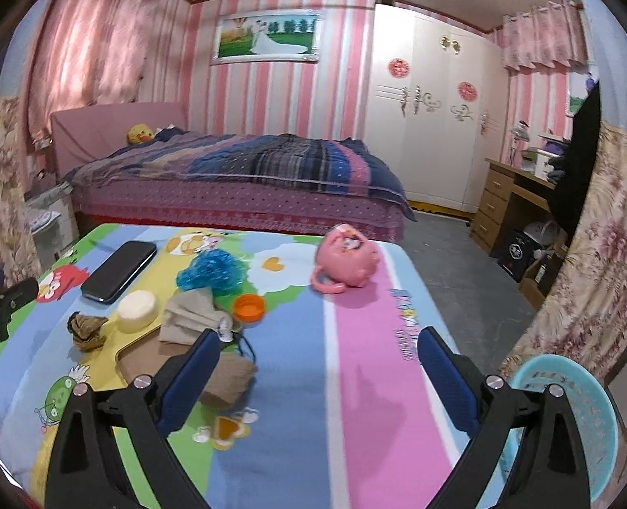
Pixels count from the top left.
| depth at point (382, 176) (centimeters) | 106.3 |
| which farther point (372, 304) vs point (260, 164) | point (260, 164) |
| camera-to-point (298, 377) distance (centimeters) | 22.7 |
